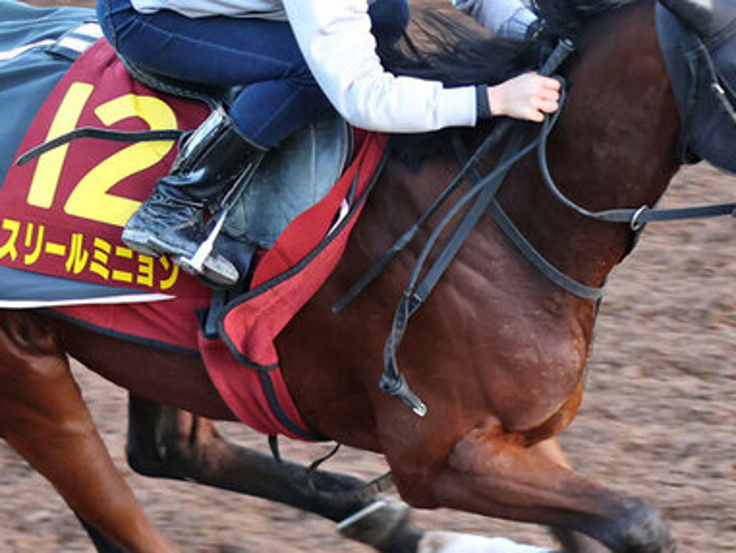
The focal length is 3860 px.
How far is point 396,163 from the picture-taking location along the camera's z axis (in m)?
9.13

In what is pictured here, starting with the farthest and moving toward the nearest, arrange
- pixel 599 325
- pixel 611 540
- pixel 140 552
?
1. pixel 599 325
2. pixel 140 552
3. pixel 611 540

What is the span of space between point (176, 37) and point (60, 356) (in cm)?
123

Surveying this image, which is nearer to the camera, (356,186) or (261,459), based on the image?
(356,186)

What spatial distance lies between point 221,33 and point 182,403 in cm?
118

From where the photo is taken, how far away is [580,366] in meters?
8.84

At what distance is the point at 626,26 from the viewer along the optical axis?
8.37 metres

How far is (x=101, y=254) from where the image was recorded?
30.3 feet

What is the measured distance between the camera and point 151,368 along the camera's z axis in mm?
9638

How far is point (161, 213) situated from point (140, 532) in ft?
4.19

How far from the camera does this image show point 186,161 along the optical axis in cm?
898

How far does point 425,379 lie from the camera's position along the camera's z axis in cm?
894

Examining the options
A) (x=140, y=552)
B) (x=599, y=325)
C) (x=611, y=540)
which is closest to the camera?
(x=611, y=540)

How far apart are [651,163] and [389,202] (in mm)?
895

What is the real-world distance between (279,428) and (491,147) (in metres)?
1.10

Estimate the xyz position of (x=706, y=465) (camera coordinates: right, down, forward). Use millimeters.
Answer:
(1002, 558, 11472)

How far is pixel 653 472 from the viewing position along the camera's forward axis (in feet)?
37.6

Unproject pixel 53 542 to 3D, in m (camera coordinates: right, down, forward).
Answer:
(-0.94, 0.79, 11.45)

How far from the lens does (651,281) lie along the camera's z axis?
1363cm

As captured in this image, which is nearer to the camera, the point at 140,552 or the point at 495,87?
the point at 495,87

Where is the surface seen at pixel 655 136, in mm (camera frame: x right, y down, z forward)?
(619, -302, 8329)

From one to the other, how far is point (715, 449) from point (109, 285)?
9.58ft

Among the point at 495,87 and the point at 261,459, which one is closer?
the point at 495,87
